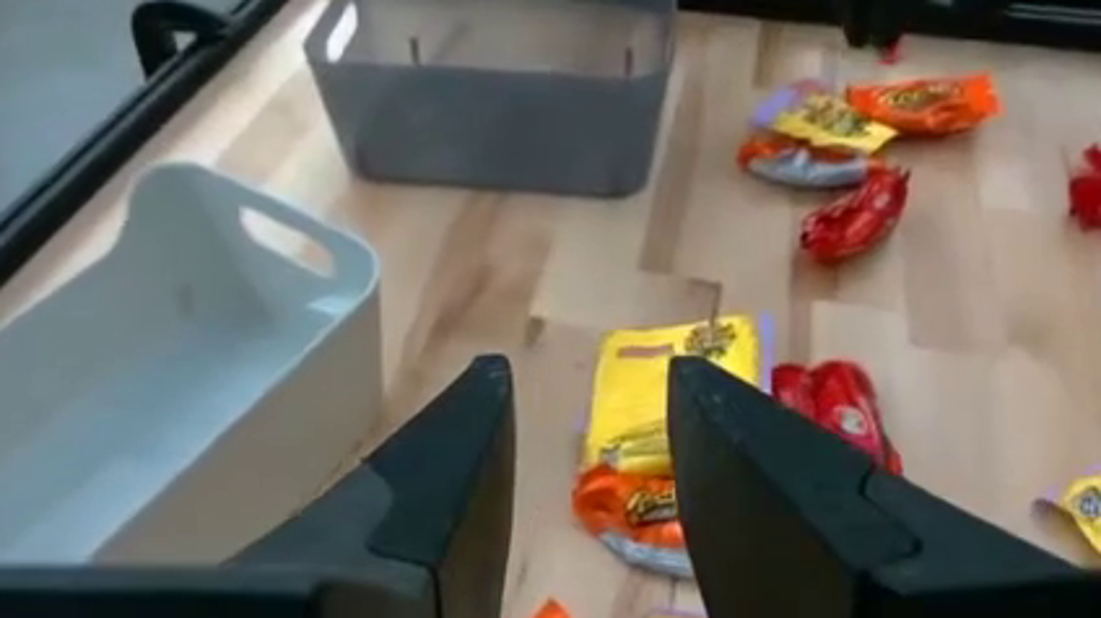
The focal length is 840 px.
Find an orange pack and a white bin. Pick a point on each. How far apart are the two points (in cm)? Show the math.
Orange pack: pixel (938, 105), depth: about 49.8 cm
White bin: pixel (159, 408), depth: about 37.3 cm
Offset across the image: about 43.9 cm
Depth offset = 49.8 - 37.3 = 12.5 cm
Distance = sqrt(offset across the image^2 + depth offset^2) = sqrt(43.9^2 + 12.5^2) = 45.6 cm
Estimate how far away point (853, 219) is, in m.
0.42
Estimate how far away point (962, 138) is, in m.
0.50
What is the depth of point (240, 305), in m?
0.41
